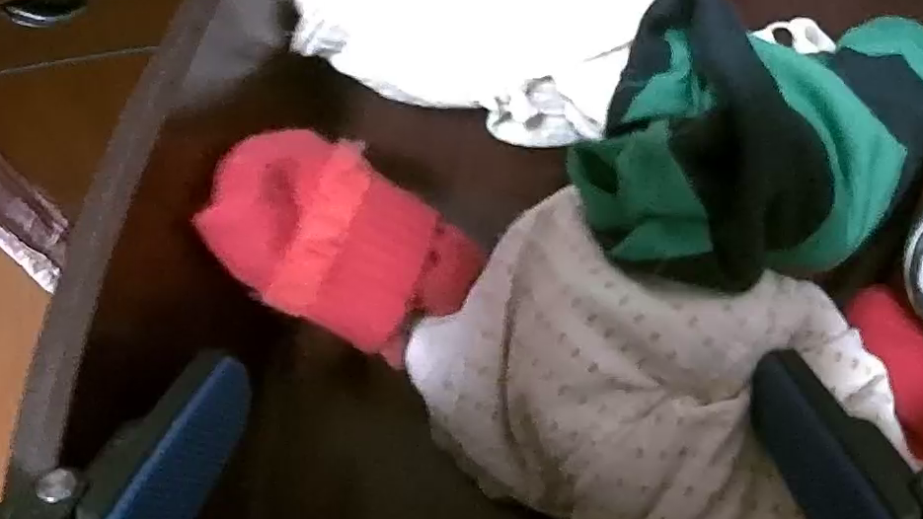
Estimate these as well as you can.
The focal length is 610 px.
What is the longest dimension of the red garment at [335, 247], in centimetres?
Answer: 5.6
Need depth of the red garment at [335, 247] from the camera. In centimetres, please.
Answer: 12.5
